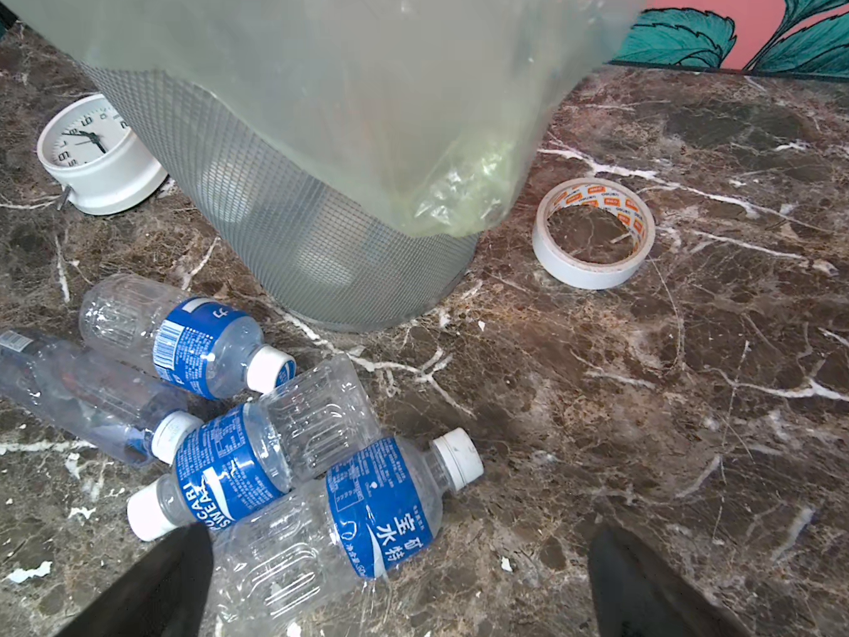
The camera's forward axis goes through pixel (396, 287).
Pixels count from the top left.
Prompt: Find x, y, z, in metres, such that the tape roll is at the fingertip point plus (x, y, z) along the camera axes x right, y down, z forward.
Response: (0.183, -0.143, 0.275)

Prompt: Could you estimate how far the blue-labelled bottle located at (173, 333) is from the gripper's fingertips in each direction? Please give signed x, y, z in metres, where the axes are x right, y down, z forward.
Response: (-0.153, -0.034, 0.199)

